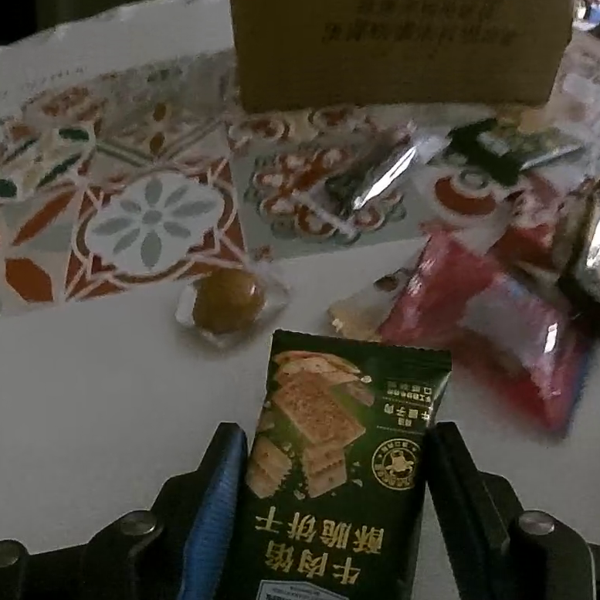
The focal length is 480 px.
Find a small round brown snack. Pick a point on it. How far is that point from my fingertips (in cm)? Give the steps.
Where the fingertips would meet: at (334, 438), depth ≈ 13.1 cm
Small round brown snack: at (227, 300), depth ≈ 17.4 cm
Forward = object depth - fingertip depth = 17.4 - 13.1 = 4.3 cm
Right of the fingertips ≈ -4.0 cm
Down from the fingertips ≈ -4.0 cm
Distance = sqrt(forward^2 + right^2 + down^2) = sqrt(4.3^2 + (-4.0)^2 + (-4.0)^2) = 7.1 cm
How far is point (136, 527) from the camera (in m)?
0.072
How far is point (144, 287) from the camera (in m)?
0.194
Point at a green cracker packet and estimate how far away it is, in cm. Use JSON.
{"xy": [322, 557], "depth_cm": 9.2}
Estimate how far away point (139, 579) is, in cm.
6.4
